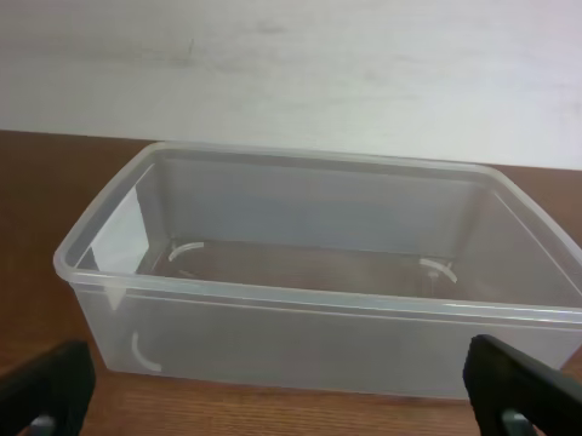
### Point (x=96, y=33): less than 30 cm from camera?
a: Yes b: No
b

### Now find how far point (x=272, y=367) is from point (x=96, y=33).
a: 51 cm b: 93 cm
a

### Which one is less deep in the scene, point (x=160, y=400) or point (x=456, y=41)?
a: point (x=160, y=400) b: point (x=456, y=41)
a

### distance from camera to point (x=485, y=287)?
a: 70 cm b: 49 cm c: 35 cm d: 25 cm
c

### Does the camera see point (x=403, y=125) from a shorter distance than point (x=272, y=367)?
a: Yes b: No
b

### Checking: how far is point (x=581, y=156) from my camera right now?
a: 31 cm b: 126 cm c: 62 cm
c

